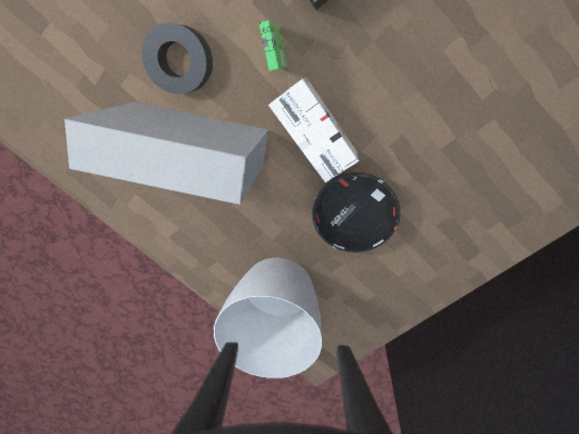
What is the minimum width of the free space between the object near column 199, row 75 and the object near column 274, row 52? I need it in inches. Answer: 2.5
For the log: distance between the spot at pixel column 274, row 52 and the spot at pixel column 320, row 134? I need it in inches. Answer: 3.2
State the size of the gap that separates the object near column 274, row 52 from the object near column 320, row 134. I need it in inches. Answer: 0.7
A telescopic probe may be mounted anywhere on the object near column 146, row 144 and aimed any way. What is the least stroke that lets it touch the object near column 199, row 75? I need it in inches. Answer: 0.8
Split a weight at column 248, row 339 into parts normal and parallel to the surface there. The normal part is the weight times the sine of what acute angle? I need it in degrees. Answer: 8
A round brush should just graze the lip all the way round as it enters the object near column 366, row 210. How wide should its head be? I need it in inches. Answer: 3.5
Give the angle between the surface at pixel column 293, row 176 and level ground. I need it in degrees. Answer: 0
